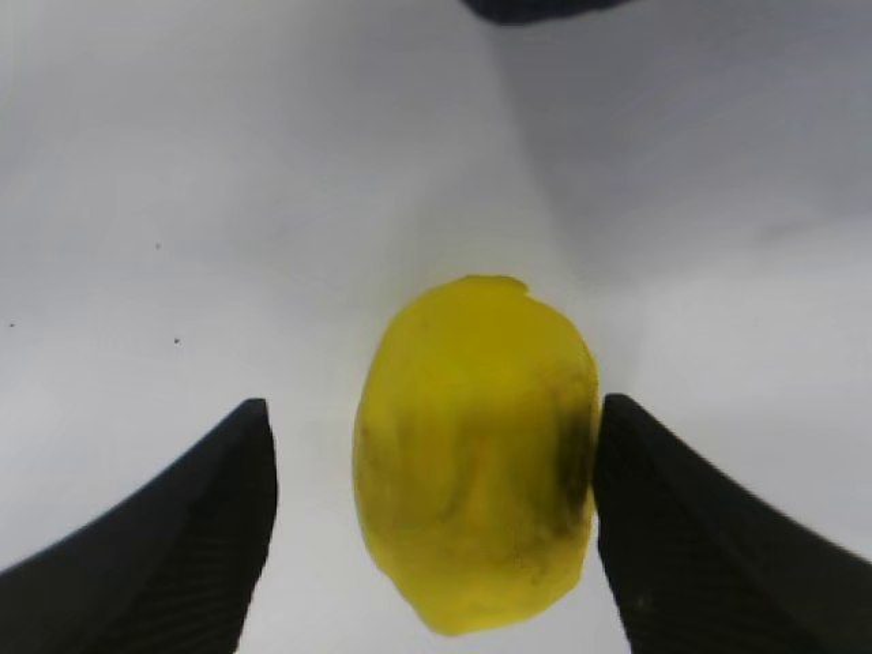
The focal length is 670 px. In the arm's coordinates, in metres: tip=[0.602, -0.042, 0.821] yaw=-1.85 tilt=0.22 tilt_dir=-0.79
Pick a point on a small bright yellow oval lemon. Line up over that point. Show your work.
Small bright yellow oval lemon: pixel (473, 455)
Going straight down, the gripper lands at: (432, 442)
Error right in the image ≈ 0.006 m
Error up in the image ≈ 0.001 m
Image right, in the arm's axes = (cos(yaw), sin(yaw)) = (cos(-1.85), sin(-1.85)) = (-0.276, -0.961)
Image up, in the arm's axes = (-sin(yaw), cos(yaw)) = (0.961, -0.276)
Move = error right × image right + error up × image up = 0.006 × (-0.276, -0.961) + 0.001 × (0.961, -0.276) = (-0.001, -0.006) m
Target = tip + move = (0.602, -0.042) + (-0.001, -0.006) = (0.601, -0.048) m
Length of the move = √((-0.001)² + (-0.006)²) = 0.006 m
Lined up already (within 0.02 m)? 0.006 < 0.02, so yes
